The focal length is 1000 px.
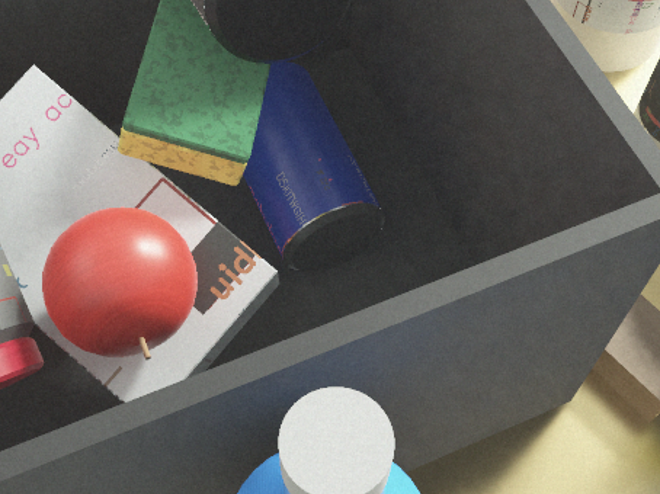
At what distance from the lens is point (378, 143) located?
665mm

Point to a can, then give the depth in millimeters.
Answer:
[308,177], 573 millimeters

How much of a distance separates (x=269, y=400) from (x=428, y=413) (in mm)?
128

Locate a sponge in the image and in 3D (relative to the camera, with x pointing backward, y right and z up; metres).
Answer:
(192, 96), at (-0.473, -0.066, 0.072)

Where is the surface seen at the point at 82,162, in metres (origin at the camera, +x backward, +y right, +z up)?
(-0.480, -0.120, 0.041)

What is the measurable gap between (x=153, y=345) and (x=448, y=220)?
261 millimetres

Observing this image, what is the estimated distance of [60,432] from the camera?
1.120 feet

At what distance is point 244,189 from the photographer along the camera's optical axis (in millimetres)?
646

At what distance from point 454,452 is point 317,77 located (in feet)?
0.907

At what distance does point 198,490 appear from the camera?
1.414 feet

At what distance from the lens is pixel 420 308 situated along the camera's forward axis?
366 millimetres

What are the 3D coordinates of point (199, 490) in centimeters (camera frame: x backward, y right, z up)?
(-43.2, -5.6, -10.5)

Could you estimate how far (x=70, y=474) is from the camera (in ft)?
1.161

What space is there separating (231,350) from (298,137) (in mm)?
133

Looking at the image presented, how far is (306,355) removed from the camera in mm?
357

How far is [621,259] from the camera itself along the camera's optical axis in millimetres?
408
